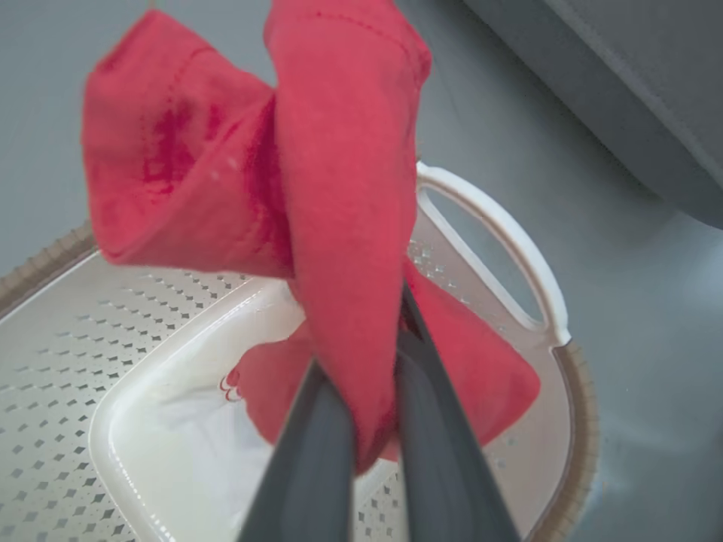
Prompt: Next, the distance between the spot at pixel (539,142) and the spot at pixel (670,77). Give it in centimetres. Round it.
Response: 16

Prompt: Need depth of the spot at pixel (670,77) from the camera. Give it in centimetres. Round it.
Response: 22

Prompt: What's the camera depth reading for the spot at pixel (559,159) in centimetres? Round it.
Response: 38

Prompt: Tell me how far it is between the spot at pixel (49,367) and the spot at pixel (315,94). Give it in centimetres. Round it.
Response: 25

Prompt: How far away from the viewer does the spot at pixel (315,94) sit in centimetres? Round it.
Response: 7

